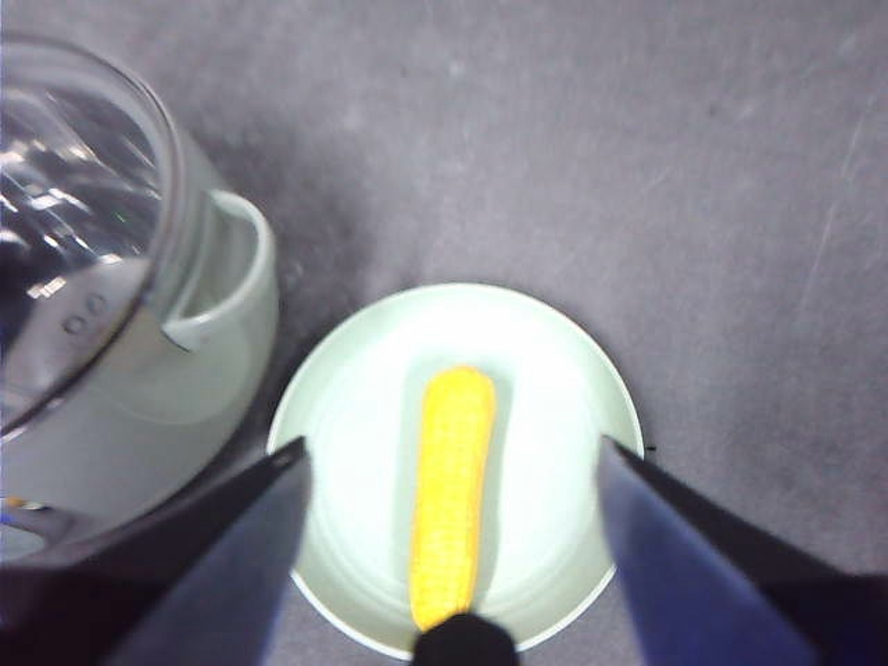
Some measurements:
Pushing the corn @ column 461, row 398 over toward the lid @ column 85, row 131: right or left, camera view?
left

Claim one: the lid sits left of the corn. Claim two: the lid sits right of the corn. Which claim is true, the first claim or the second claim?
the first claim

